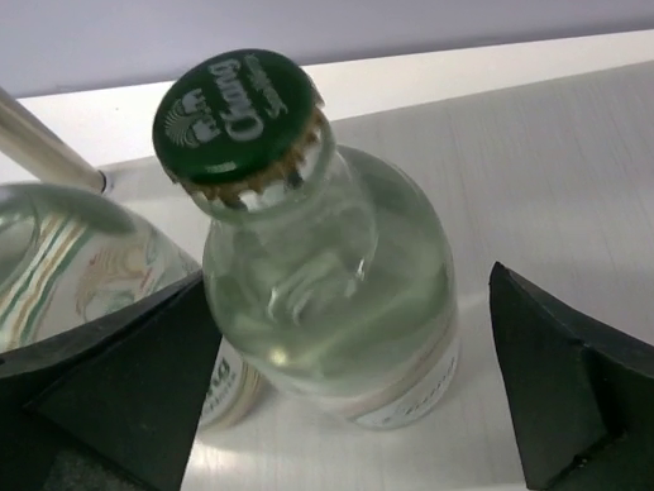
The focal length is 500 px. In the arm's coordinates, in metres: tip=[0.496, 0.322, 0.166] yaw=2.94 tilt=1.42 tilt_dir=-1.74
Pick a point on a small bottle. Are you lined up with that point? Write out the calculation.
Small bottle: at (329, 273)
Spot straight below the gripper: (356, 279)
Offset right in the image: about 0.006 m (as if seen from straight overhead; perspective puts the point's pixel left of the landing spot)
Offset up in the image: about -0.019 m
Image right, in the arm's axes = (cos(yaw), sin(yaw)) = (cos(2.94), sin(2.94)) = (-0.980, 0.200)
Image up, in the arm's axes = (-sin(yaw), cos(yaw)) = (-0.200, -0.980)
Move = offset right * image right + offset up * image up = 0.006 * (-0.980, 0.200) + (-0.019) * (-0.200, -0.980) = (-0.002, 0.020) m
Target = tip + move = (0.496, 0.322) + (-0.002, 0.020) = (0.494, 0.342) m
Length of the move = sqrt((-0.002)^2 + 0.020^2) = 0.02010 m
Lined up (within 0.02 m)? 0.02010 >= 0.02, so no
